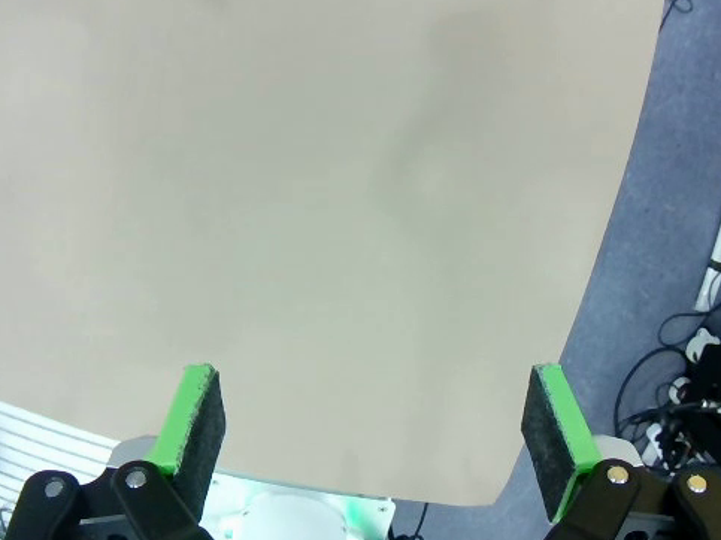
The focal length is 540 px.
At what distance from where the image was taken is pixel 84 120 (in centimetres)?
37.0

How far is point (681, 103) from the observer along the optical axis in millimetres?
1250

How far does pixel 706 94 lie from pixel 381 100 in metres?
1.334

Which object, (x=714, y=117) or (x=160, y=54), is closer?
(x=160, y=54)

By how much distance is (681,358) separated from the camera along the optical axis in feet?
4.907

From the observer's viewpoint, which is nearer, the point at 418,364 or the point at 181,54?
the point at 181,54

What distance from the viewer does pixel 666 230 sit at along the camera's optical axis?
136.3cm

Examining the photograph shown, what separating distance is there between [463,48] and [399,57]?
47 millimetres

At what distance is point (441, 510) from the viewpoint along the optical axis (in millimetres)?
1606

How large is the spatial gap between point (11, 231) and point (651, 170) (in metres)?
1.438

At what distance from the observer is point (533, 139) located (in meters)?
0.385

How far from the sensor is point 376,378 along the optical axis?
44.5cm

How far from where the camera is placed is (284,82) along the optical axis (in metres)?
0.368

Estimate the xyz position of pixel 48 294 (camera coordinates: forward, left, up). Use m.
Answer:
(0.414, 0.268, -0.023)

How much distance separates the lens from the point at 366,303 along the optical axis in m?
0.423

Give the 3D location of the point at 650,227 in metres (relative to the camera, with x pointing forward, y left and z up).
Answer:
(1.361, -0.803, 0.114)

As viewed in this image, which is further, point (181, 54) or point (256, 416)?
point (256, 416)

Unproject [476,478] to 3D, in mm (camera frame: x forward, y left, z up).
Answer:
(486, -110, -200)

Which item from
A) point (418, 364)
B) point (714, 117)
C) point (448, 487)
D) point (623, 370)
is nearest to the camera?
point (418, 364)

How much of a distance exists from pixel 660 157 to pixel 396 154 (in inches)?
48.22

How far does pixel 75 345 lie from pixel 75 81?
22.3cm

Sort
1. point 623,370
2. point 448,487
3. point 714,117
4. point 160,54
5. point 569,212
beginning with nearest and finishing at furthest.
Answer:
point 160,54 < point 569,212 < point 448,487 < point 714,117 < point 623,370

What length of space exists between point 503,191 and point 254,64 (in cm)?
20.6
